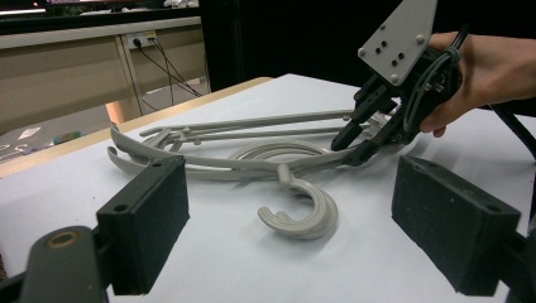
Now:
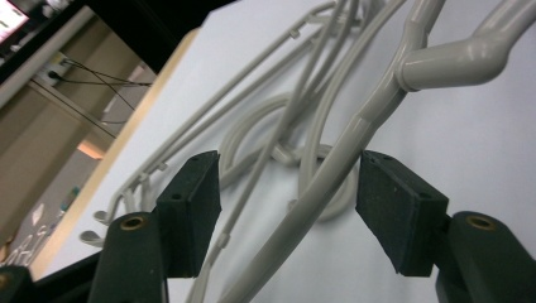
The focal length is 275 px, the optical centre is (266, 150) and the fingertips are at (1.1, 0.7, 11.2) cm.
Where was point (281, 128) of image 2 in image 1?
[296, 163]
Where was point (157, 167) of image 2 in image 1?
[192, 140]
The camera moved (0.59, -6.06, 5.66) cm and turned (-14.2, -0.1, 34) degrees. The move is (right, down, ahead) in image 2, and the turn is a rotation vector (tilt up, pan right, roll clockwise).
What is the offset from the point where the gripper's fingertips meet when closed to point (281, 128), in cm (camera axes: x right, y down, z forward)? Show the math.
Match in image 1: (296, 163)
Lens distortion: small
Corrected for the turn = (296, 163) rotated by (14.2, 0.1, -34) degrees = (279, 78)
Shift in y = 78 − 128 = -50 px
Pixels from centre = 78 − 150 = -72 px
Depth = (focal length × move down − pixels from centre × move ahead) ÷ shift = (275 × (-6.06) − (-72) × 5.66) ÷ (-50) = (-1666.5 − (-407.52)) ÷ (-50) = -1258.98 ÷ (-50) = 25.2 cm
Right of the camera = (x − centre x) × depth ÷ focal length = (281 − 266) × 25.2 ÷ 275 = 1.4 cm
Down from the camera = (y − centre y) × depth ÷ focal length = (128 − 150) × 25.2 ÷ 275 = -2.0 cm
From the fingertips = (right, down, depth) − fingertips = (1.4, -2.0, 25.2) − (1.1, 0.7, 11.2) = (0.3, -2.7, 14.0) cm
Would the fingertips close on that exact spot? no
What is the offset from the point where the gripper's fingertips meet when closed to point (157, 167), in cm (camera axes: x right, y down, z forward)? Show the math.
Match in image 1: (192, 140)
Lens distortion: small
Corrected for the turn = (192, 140) rotated by (14.2, 0.1, -34) degrees = (178, 119)
Shift in y = 119 − 167 = -48 px
Pixels from centre = 119 − 150 = -31 px
Depth = (focal length × move down − pixels from centre × move ahead) ÷ shift = (275 × (-6.06) − (-31) × 5.66) ÷ (-48) = (-1666.5 − (-175.46)) ÷ (-48) = -1491.04 ÷ (-48) = 31.1 cm
Right of the camera = (x − centre x) × depth ÷ focal length = (157 − 266) × 31.1 ÷ 275 = -12.3 cm
Down from the camera = (y − centre y) × depth ÷ focal length = (167 − 150) × 31.1 ÷ 275 = 1.9 cm
From the fingertips = (right, down, depth) − fingertips = (-12.3, 1.9, 31.1) − (1.1, 0.7, 11.2) = (-13.4, 1.2, 19.9) cm
Would the fingertips close on that exact spot? no
